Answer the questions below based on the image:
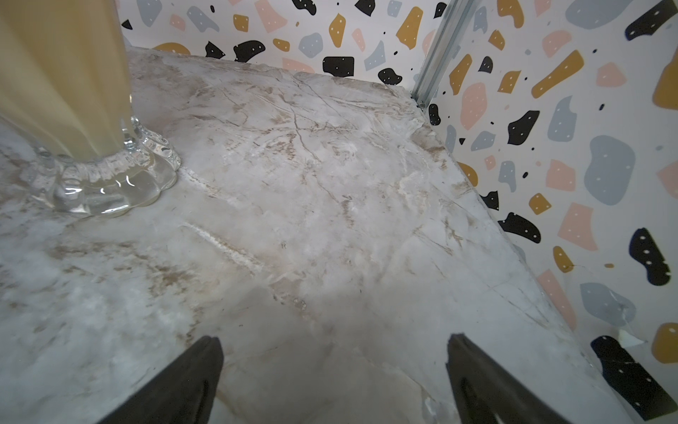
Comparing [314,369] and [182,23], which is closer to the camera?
[314,369]

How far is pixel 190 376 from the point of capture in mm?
76

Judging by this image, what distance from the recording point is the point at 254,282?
0.539ft

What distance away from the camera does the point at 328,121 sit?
308 millimetres

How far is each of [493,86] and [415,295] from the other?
31.4 centimetres

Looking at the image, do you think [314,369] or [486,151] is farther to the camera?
[486,151]

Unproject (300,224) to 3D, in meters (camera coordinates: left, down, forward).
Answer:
(0.033, 0.010, 0.202)

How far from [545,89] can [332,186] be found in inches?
10.68

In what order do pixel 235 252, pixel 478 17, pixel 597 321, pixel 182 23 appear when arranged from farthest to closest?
pixel 478 17 → pixel 182 23 → pixel 597 321 → pixel 235 252

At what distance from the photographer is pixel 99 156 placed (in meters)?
0.15

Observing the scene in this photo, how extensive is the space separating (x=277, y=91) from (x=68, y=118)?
23.2 centimetres

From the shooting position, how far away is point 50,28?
0.321ft

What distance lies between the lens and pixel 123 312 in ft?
0.45

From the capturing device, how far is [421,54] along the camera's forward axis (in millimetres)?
429

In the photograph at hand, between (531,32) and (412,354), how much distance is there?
37.1cm

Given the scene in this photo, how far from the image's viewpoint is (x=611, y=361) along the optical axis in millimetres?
228

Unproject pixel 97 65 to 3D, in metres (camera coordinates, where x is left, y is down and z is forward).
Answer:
(0.123, -0.070, 0.119)

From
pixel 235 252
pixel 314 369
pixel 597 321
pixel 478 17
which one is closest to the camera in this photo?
pixel 314 369

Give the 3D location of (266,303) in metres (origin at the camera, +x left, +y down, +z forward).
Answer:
(0.048, 0.057, 0.158)

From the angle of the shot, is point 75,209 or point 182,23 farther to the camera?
point 182,23

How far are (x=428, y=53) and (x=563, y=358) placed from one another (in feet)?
1.44

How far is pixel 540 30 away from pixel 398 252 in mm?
306

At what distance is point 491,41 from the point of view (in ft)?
1.12
